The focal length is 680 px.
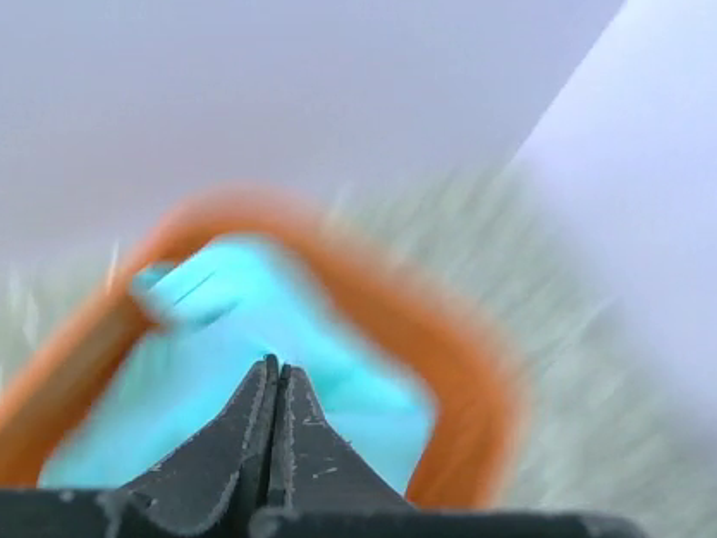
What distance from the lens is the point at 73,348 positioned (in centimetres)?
39.6

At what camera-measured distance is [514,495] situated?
0.627 m

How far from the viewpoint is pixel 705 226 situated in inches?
26.58

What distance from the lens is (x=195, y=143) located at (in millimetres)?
551

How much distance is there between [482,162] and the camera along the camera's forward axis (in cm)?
81.9

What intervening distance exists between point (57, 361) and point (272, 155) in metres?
0.294

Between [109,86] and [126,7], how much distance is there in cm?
6.3

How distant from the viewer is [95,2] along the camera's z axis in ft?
1.336

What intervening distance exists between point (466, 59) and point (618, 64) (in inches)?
7.09

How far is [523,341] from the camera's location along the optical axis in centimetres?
73.5

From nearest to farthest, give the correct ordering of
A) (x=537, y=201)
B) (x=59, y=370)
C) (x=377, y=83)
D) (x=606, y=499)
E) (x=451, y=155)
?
(x=59, y=370) < (x=377, y=83) < (x=606, y=499) < (x=451, y=155) < (x=537, y=201)

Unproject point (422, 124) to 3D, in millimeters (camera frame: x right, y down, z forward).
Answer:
(63, -145, 690)

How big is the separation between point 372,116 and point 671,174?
1.002 ft

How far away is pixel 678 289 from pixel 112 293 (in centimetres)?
56.6

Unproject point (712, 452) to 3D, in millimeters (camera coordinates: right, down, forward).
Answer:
(371, 194, 722)

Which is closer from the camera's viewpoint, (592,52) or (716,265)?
(716,265)

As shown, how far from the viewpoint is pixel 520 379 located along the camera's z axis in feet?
2.314

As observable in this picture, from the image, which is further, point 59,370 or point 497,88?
point 497,88

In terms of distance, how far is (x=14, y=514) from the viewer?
3.2cm

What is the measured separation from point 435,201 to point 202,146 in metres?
0.336

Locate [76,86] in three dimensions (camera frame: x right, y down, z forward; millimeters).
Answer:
(-192, -124, 449)

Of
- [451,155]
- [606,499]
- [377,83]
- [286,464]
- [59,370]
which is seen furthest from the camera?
[451,155]

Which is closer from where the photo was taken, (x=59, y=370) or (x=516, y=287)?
(x=59, y=370)
